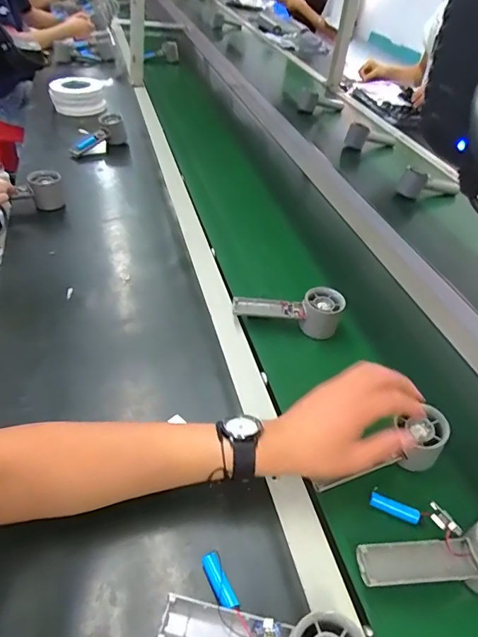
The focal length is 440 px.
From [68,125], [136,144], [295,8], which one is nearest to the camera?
[136,144]

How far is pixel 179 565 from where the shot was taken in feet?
1.321

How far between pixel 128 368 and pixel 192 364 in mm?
92

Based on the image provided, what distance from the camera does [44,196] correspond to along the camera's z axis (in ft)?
2.695

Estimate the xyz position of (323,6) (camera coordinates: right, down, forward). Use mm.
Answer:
(444, -1643, 2300)

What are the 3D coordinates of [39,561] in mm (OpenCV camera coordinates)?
(-178, 218, 392)

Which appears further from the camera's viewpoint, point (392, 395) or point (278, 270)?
point (278, 270)

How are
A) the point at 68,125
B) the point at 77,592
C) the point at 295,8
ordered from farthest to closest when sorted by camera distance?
the point at 295,8
the point at 68,125
the point at 77,592

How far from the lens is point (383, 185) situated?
1.377 m

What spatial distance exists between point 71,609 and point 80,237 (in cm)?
57.3

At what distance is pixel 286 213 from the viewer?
1762 mm

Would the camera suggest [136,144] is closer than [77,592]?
No

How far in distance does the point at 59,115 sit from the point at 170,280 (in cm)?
75.3

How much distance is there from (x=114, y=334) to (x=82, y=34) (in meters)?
1.493

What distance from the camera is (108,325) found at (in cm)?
63.1

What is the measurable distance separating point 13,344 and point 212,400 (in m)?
0.285

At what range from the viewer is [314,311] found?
627 mm

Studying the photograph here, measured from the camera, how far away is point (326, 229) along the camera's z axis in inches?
67.96

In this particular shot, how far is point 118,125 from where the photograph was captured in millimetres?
969

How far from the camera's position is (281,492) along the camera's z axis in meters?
0.465

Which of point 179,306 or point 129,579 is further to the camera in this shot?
point 179,306

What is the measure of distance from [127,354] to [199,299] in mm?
138

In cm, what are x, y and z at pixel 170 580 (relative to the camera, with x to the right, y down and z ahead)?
(-6.1, 23.6, 39.4)
